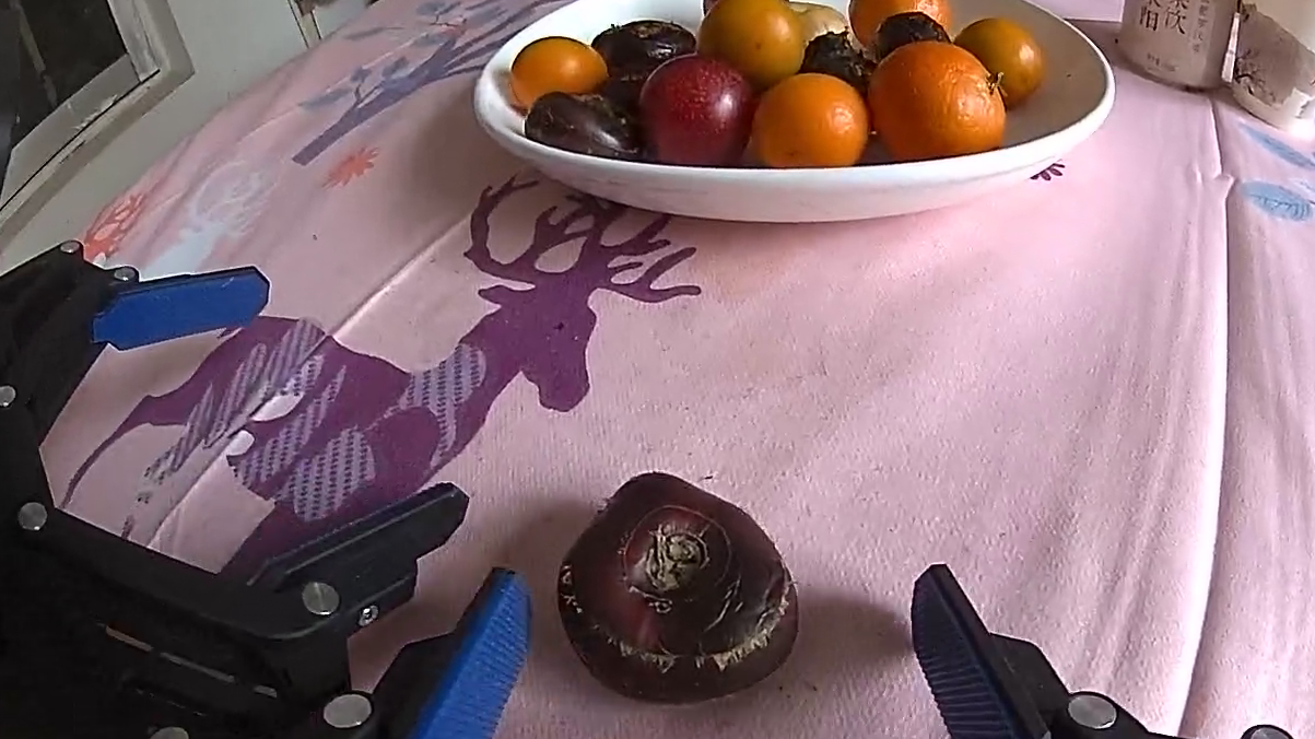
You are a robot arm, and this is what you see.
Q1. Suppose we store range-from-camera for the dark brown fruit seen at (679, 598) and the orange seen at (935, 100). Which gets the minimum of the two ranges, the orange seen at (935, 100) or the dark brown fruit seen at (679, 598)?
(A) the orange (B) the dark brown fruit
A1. B

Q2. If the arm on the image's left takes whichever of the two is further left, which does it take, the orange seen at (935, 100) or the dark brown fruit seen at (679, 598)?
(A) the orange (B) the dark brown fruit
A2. B

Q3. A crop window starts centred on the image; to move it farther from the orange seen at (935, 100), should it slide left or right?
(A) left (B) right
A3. A

